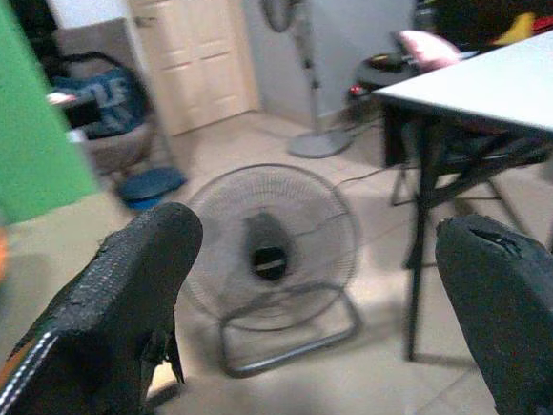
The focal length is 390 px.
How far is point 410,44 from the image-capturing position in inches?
40.50

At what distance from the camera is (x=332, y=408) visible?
2.899 ft

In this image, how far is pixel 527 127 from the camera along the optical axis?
0.47 meters

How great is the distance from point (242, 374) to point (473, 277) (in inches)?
40.17

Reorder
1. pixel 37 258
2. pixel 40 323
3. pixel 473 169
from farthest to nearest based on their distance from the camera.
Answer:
pixel 473 169 → pixel 37 258 → pixel 40 323

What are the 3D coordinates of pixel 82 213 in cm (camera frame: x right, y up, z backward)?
(-23.7, -0.7, -47.6)

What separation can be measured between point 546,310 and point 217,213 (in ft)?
3.00

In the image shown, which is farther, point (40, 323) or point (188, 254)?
point (188, 254)

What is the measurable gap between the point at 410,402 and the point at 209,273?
1.831 feet

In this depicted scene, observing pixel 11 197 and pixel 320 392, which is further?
pixel 320 392

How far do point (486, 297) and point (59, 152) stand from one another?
0.50 meters

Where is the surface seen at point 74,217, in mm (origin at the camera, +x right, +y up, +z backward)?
(-242, -13, -468)

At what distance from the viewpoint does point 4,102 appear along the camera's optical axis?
1.399ft

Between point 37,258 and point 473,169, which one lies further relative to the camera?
point 473,169

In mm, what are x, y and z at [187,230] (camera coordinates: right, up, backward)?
(-22, -6, -95)

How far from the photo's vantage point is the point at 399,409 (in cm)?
85.8

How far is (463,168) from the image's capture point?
2.860 ft

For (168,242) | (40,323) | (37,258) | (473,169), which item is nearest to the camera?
(40,323)

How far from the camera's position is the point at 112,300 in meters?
0.06

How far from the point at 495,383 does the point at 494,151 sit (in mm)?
902

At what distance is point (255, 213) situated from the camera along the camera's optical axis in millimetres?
983

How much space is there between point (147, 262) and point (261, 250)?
897 millimetres

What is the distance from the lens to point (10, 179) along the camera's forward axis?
18.13 inches
